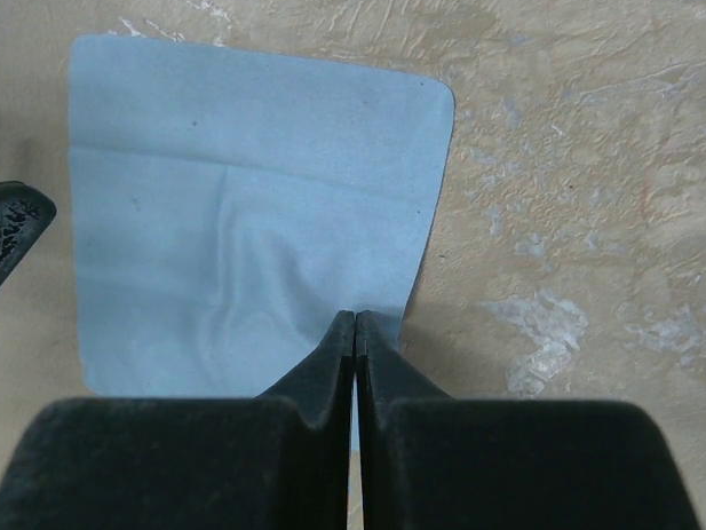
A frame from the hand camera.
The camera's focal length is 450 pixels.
Estimate how far from the lens the pale blue cloth at (250,187) is. 15.3 centimetres
In the actual world, the surface at (13,230) is how far from the pale blue cloth at (250,187)? 6.7 centimetres
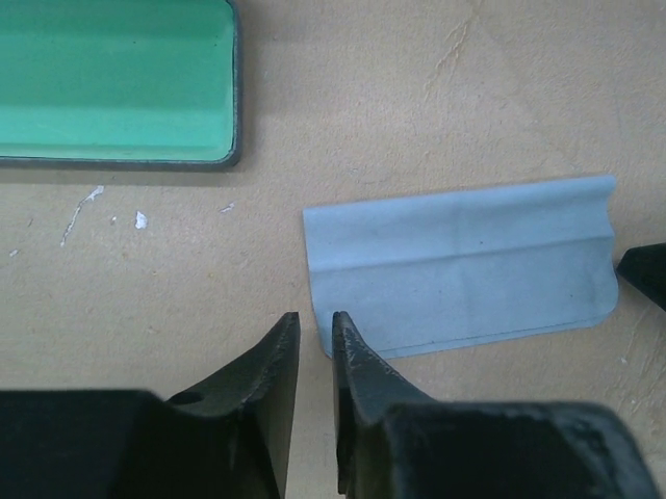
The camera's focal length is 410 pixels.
Estimate how far from the lens the surface at (456,205) is. 17.8 centimetres
In the actual world, the surface at (129,211) is how far from the surface at (262,257)? 5.9 centimetres
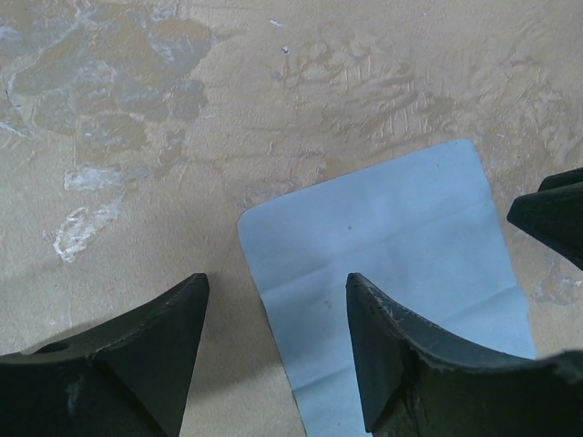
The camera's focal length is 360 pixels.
Estimate how far from the lens the light blue cloth at (402,263) is. 17.9 centimetres
In the actual world, the light blue cloth at (402,263) is how far from the surface at (291,137)? 8.3 centimetres
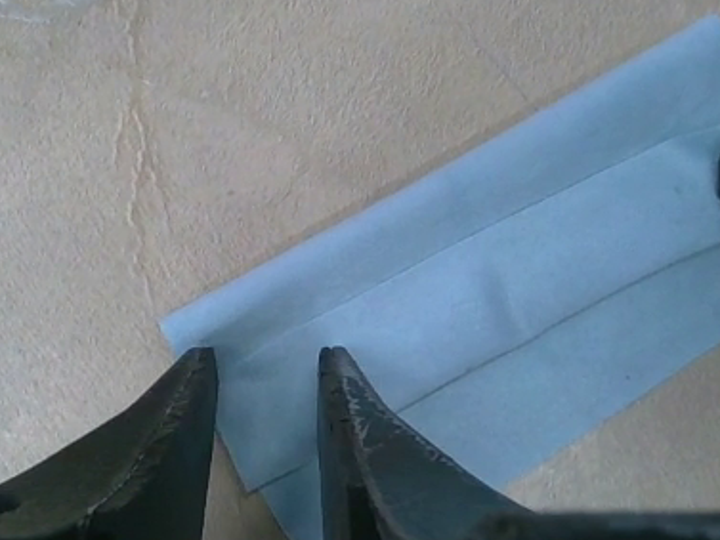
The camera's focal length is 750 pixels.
Estimate how far from the lens the surface at (577,79) is. 16.5 centimetres
In the actual world, the folded blue cloth at (528,281) is how far from the surface at (174,260)? 7.5 centimetres
